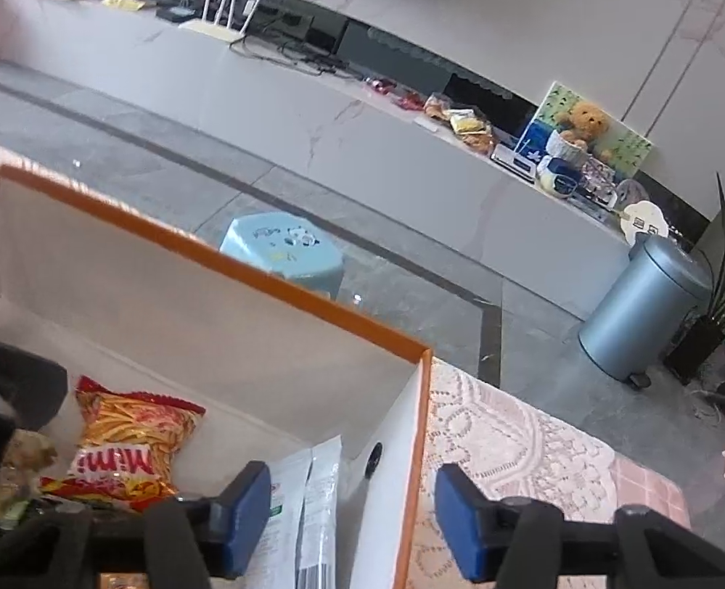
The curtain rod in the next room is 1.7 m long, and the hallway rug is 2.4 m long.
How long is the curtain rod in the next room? The curtain rod in the next room is 1.7 m long.
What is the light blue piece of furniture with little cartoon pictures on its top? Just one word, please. Stool
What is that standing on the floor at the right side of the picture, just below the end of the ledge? A metallic trash can
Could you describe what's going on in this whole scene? A gripper with blue-tipped fingers is held over an open white box with an orange rim that has packaged items inside. The box rests on a lacy, pale pink cloth. Beyond it are a grey tiled floor and a long, low white ledge with assorted things on top.
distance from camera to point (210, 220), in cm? 132 cm.
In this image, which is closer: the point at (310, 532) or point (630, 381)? The point at (310, 532).
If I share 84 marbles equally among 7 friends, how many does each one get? 12 marbles each
